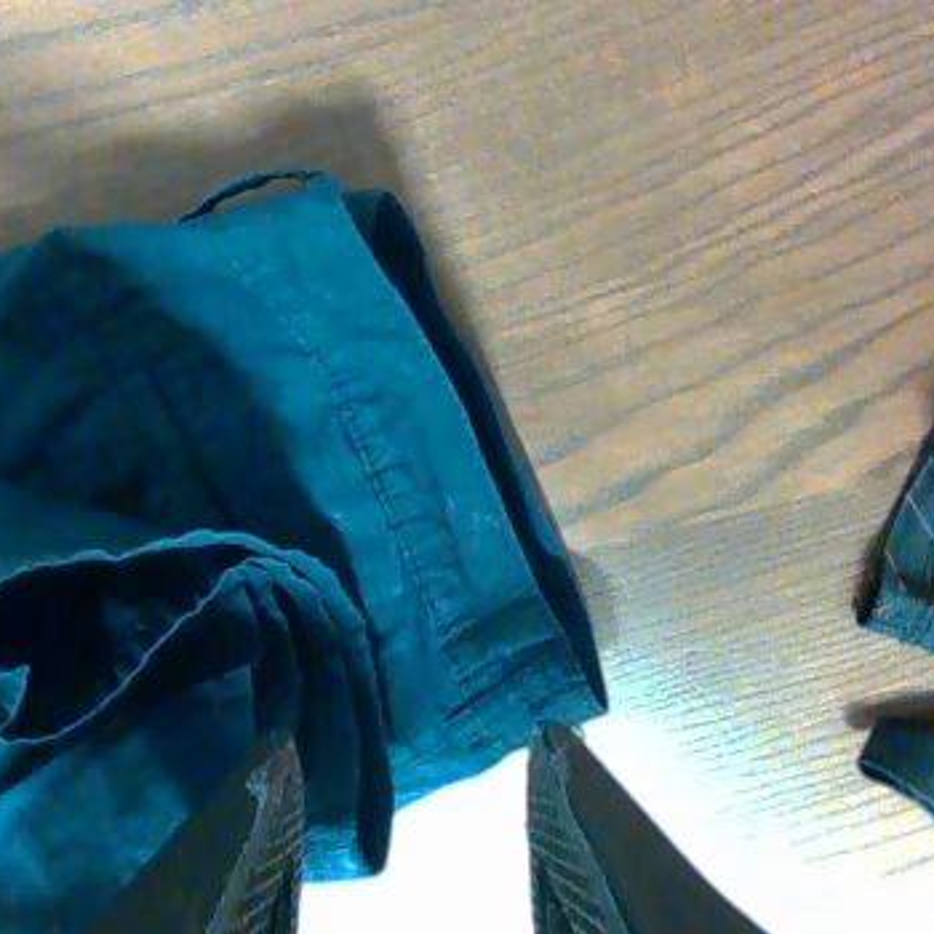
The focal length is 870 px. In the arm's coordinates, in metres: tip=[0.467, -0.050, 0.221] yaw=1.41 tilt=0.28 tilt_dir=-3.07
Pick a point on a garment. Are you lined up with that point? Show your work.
Garment: at (100, 521)
Spot straight below the gripper: (451, 489)
Error right in the picture ≈ -0.105 m
Error up in the picture ≈ -0.005 m
Picture right, in the arm's axes = (cos(yaw), sin(yaw)) = (cos(1.41), sin(1.41)) = (0.160, 0.987)
Picture up, in the arm's axes = (-sin(yaw), cos(yaw)) = (-0.987, 0.160)
Move = error right * picture right + error up * picture up = -0.105 * (0.160, 0.987) + (-0.005) * (-0.987, 0.160) = (-0.012, -0.104) m
New position = tip + move = (0.467, -0.050) + (-0.012, -0.104) = (0.455, -0.154) m
Distance to move = sqrt((-0.012)^2 + (-0.104)^2) = 0.105 m
Lined up (within 0.02 m)? 0.105 >= 0.02, so no
